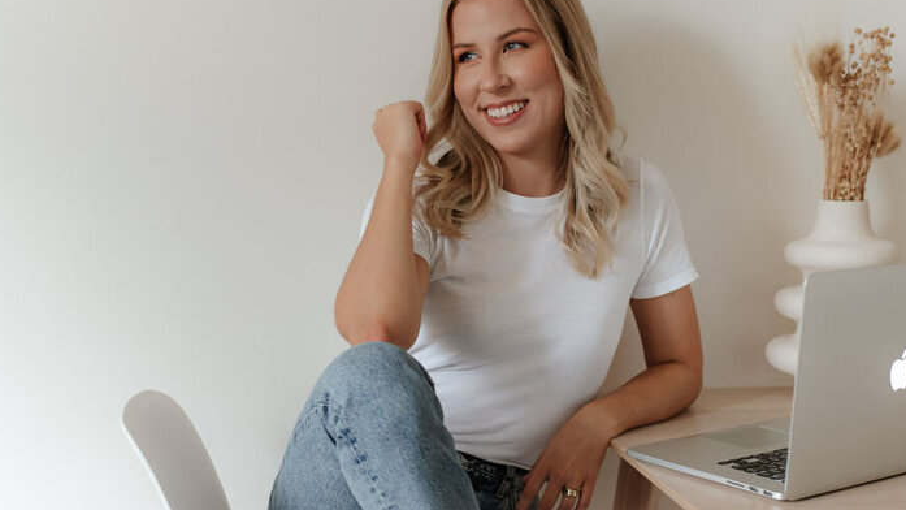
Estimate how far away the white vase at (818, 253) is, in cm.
172.7
